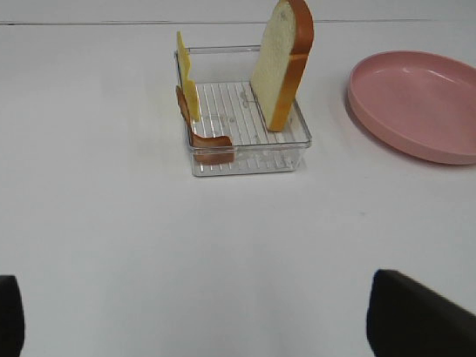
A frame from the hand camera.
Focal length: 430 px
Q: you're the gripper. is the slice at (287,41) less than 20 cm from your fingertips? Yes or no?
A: no
